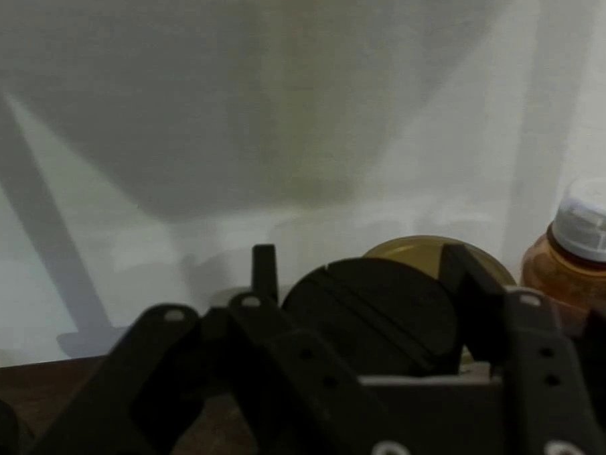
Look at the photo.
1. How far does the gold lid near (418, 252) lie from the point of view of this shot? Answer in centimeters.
It's about 23.2 centimeters away.
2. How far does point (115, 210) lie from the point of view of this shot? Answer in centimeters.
It's about 39.0 centimeters away.
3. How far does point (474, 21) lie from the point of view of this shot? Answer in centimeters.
It's about 32.8 centimeters away.
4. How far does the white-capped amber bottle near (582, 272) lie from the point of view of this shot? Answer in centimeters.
It's about 19.1 centimeters away.
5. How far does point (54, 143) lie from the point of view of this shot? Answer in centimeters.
It's about 34.9 centimeters away.
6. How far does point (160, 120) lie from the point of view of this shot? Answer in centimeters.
It's about 34.7 centimeters away.
